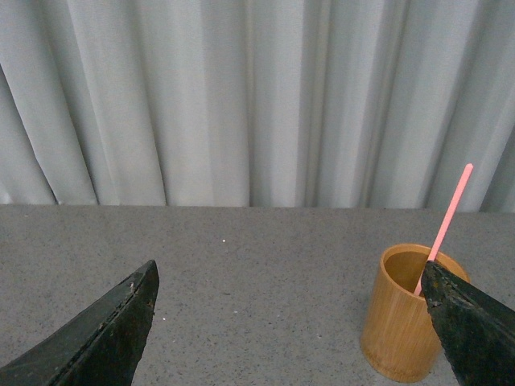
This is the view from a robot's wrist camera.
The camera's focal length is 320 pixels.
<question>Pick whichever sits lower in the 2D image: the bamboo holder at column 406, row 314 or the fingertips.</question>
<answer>The bamboo holder at column 406, row 314.</answer>
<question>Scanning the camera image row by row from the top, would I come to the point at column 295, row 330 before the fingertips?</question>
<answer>No.</answer>
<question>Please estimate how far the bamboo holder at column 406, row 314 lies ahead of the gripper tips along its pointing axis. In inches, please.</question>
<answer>~5.0 in.</answer>
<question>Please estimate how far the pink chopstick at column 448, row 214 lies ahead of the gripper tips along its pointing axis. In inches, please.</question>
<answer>~7.7 in.</answer>
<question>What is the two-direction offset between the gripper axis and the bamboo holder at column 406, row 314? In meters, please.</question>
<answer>Right: 0.131 m, down: 0.176 m.</answer>
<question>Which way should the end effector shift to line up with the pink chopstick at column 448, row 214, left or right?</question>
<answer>Right.</answer>
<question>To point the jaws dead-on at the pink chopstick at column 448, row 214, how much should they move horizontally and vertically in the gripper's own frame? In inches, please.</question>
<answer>Right: 7.3 in, down: 4.3 in.</answer>
